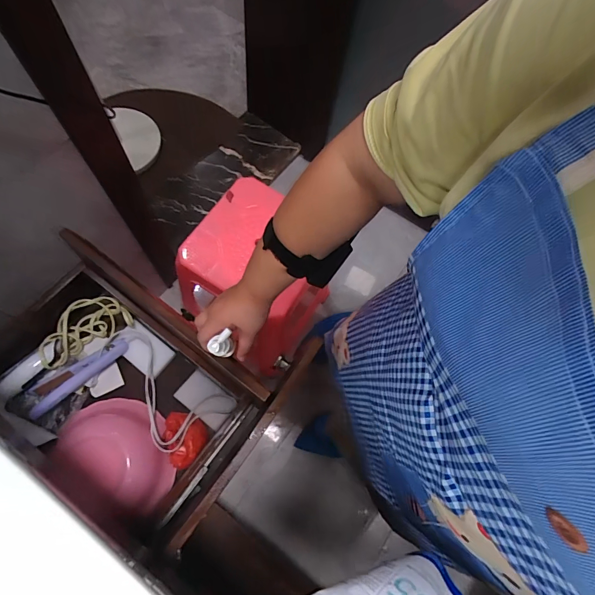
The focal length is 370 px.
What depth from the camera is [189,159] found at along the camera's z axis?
1.355 m

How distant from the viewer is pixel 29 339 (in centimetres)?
62.4

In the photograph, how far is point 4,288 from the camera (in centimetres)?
63.6

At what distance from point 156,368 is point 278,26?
2.161 feet

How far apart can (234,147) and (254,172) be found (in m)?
0.139

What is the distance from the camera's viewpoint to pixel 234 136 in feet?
4.632

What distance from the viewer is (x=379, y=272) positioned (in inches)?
52.67

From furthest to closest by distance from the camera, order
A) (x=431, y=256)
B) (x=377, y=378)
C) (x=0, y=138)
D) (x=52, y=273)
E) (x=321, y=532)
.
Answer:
(x=321, y=532) → (x=52, y=273) → (x=0, y=138) → (x=377, y=378) → (x=431, y=256)

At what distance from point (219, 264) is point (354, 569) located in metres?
0.912

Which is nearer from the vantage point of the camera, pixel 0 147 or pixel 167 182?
pixel 0 147

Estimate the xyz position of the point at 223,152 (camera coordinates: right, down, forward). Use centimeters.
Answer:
(-28.2, -55.3, 138.9)

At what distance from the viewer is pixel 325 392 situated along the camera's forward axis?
1.136m

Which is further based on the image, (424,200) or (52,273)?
(52,273)

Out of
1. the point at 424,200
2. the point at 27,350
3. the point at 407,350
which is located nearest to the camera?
the point at 424,200

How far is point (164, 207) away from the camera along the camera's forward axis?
1276 millimetres

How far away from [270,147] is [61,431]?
1.195m

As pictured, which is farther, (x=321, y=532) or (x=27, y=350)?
(x=321, y=532)

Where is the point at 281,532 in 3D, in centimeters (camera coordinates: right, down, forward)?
(-4.6, 66.6, 104.2)

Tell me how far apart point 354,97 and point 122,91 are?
3.207 feet

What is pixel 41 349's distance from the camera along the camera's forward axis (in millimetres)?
624

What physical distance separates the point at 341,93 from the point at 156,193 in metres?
0.698

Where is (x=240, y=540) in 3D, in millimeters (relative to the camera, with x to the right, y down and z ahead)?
(-123, 523, 790)

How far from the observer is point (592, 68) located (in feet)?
0.483
